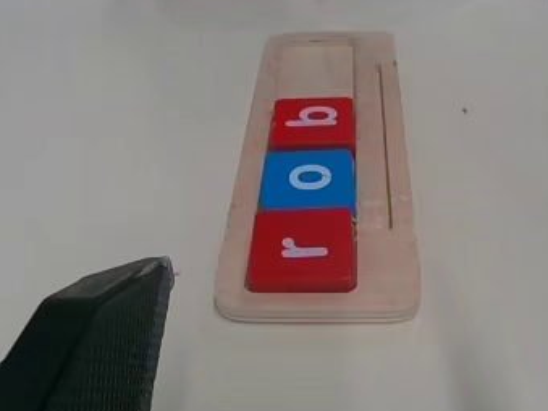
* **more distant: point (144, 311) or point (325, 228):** Point (325, 228)
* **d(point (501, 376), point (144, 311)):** 10.7 centimetres
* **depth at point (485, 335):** 17.1 centimetres
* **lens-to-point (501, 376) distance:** 16.1 centimetres
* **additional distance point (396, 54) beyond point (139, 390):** 19.7 centimetres
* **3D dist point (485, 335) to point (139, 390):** 11.2 centimetres
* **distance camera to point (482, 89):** 26.2 centimetres
